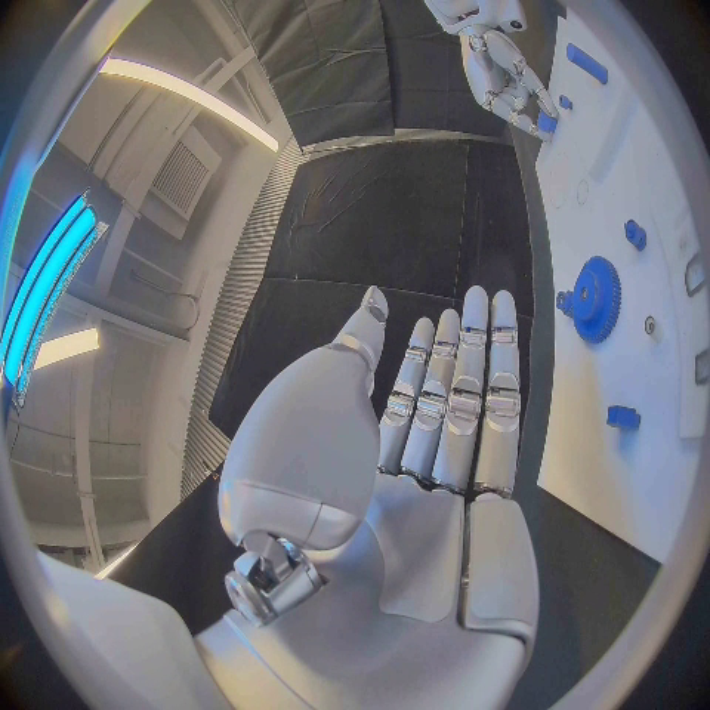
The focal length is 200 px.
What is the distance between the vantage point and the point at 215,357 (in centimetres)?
112.0

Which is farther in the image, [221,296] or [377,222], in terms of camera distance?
[221,296]

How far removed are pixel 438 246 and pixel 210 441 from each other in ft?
4.882

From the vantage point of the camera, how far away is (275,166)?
1288mm

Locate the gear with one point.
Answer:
(595, 298)

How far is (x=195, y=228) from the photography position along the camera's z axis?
126.1 cm

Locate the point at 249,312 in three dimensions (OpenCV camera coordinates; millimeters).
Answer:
(-612, -202, 1016)

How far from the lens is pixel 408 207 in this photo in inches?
30.35

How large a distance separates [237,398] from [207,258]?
42.23 inches

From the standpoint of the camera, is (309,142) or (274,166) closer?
(309,142)

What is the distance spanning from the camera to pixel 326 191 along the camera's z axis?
0.968 meters

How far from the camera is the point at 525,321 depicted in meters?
0.547

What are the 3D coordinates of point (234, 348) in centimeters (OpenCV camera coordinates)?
(-70.2, -4.3, 100.8)

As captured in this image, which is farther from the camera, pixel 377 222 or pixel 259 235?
pixel 259 235

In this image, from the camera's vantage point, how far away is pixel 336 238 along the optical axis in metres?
0.879

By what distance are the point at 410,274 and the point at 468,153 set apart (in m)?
0.669

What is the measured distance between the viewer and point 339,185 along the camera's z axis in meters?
0.940

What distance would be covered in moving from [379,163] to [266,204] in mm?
835
